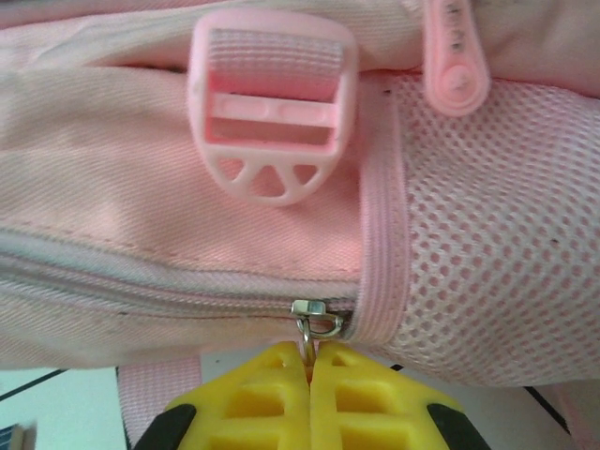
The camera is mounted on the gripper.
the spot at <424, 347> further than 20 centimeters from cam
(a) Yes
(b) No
b
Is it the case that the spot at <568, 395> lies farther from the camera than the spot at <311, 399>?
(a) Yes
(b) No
a
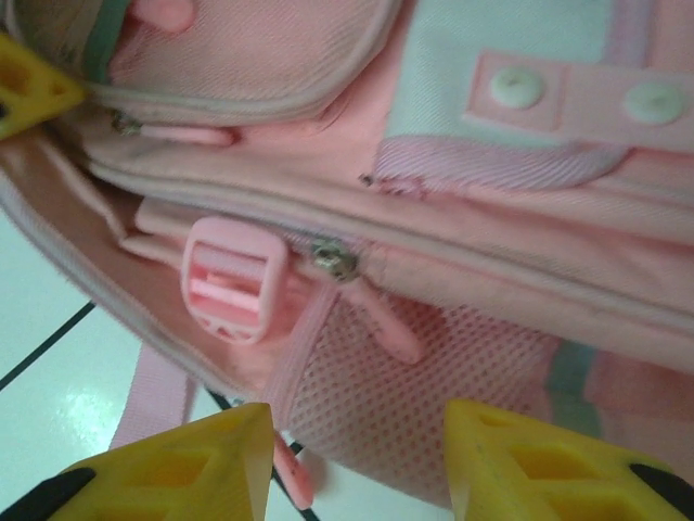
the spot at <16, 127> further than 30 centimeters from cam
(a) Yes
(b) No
b
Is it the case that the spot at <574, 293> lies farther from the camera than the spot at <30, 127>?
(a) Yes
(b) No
b
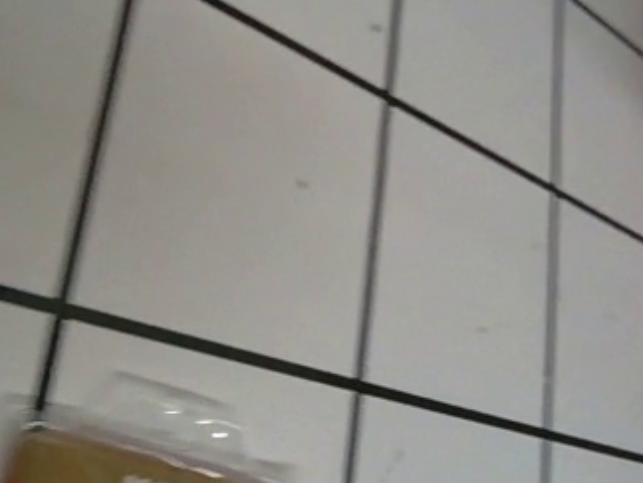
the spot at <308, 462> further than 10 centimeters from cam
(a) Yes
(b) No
a
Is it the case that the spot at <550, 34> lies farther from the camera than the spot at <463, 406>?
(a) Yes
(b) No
a
